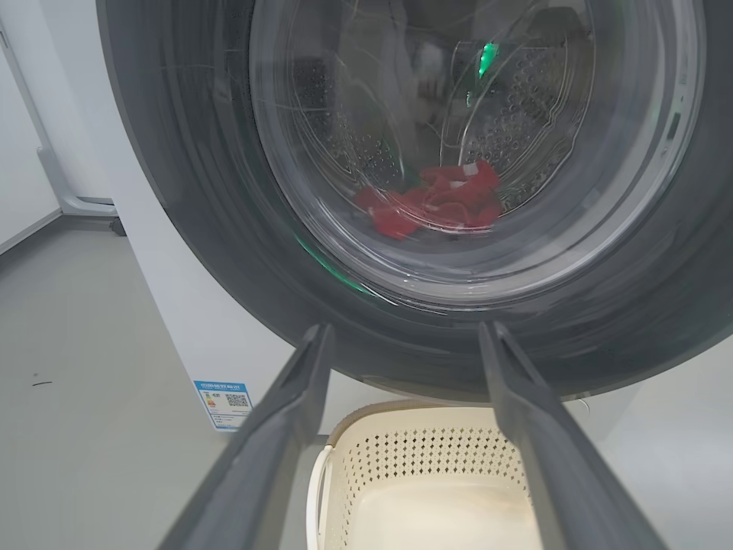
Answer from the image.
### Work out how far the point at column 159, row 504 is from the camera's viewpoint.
Around 42.0 cm.

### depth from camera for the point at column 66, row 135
Around 92.9 cm.

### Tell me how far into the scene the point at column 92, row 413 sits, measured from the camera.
Around 48.6 cm.

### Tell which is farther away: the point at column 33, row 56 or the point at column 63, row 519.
The point at column 33, row 56.

